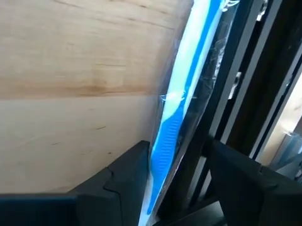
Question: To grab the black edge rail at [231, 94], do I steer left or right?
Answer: Looks like right.

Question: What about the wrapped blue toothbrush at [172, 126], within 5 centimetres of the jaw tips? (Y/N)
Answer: Y

